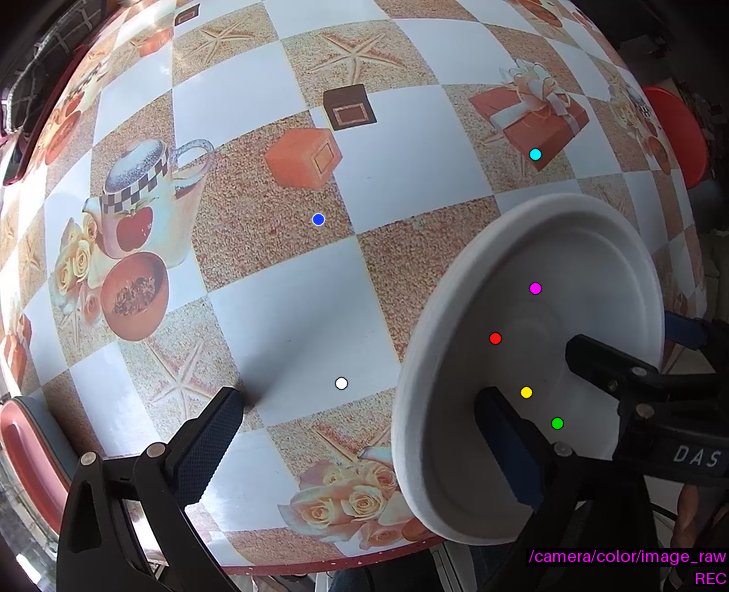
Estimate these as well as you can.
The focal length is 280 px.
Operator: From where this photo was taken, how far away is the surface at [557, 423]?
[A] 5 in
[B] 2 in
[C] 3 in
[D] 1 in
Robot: A
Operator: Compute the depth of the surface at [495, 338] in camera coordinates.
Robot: 4 in
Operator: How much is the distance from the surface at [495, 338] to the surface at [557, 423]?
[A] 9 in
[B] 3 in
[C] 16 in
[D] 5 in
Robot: B
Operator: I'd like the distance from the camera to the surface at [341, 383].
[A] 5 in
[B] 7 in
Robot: A
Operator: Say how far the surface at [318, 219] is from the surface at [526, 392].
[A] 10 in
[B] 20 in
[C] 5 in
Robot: C
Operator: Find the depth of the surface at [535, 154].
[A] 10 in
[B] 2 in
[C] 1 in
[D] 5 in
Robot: D
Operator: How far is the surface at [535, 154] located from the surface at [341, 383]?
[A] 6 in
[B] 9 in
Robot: A
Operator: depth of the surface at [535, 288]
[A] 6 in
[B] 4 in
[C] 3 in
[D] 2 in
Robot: B
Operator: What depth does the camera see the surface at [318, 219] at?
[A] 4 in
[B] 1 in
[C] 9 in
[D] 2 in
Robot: A
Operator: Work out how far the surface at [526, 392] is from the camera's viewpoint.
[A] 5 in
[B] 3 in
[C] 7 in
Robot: A
